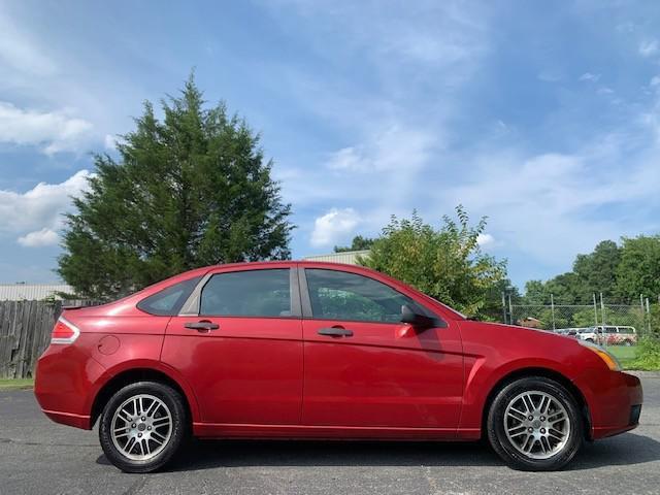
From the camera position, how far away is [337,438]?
14.2 feet

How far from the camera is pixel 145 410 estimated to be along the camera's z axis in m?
4.32

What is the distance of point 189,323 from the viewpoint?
444 centimetres

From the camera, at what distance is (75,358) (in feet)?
14.5

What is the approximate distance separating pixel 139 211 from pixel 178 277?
14147mm

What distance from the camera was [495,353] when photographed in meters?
4.31

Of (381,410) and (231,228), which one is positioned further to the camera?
(231,228)

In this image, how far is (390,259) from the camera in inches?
542

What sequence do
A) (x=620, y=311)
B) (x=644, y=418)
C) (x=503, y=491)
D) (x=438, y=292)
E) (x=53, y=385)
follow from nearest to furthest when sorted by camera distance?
1. (x=503, y=491)
2. (x=53, y=385)
3. (x=644, y=418)
4. (x=438, y=292)
5. (x=620, y=311)

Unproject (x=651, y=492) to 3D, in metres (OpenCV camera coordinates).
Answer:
(2.16, 1.65, 3.74)

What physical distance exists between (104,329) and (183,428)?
1.01 metres

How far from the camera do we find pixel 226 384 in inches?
170

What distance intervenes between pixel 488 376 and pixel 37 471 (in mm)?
3621

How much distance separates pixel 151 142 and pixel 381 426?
52.8 ft

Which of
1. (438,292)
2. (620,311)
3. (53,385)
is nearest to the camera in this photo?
(53,385)

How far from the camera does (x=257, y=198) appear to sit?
60.7 ft

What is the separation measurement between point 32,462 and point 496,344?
3.98m

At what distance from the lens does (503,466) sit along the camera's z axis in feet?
14.4

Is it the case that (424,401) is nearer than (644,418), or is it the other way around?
(424,401)

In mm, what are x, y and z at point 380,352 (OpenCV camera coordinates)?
(388, 812, 4305)

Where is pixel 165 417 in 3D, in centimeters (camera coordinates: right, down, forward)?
(-128, 132, 432)

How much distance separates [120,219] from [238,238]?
13.5 ft

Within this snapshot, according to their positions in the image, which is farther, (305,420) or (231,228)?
(231,228)
